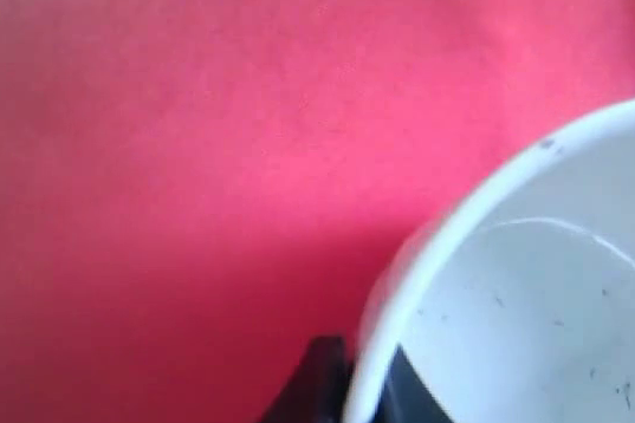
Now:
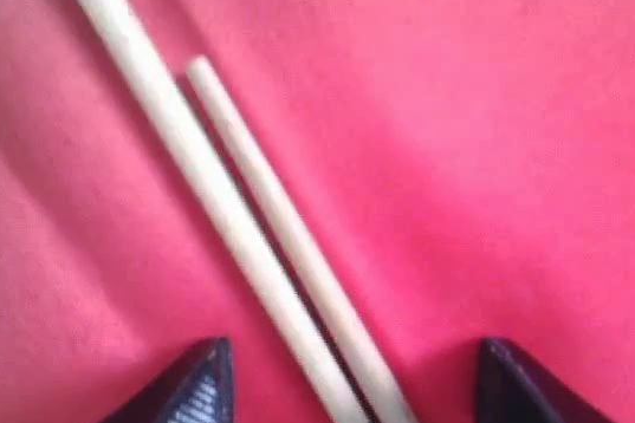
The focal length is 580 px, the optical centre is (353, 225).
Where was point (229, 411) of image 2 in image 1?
on the gripper
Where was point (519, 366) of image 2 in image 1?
on the gripper
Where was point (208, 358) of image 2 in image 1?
on the gripper
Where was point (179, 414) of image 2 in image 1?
on the gripper
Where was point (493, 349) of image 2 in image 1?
on the gripper
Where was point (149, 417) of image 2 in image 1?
on the gripper
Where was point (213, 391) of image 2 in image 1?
on the gripper
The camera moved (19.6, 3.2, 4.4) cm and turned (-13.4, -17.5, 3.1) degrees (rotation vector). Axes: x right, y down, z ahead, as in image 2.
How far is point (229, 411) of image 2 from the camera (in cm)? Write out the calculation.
Same point in image 1: it moves with the camera, so can't triangulate
Estimated depth ≈ 11.4 cm
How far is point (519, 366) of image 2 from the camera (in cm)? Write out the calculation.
Same point in image 1: it moves with the camera, so can't triangulate
Estimated depth ≈ 10.2 cm
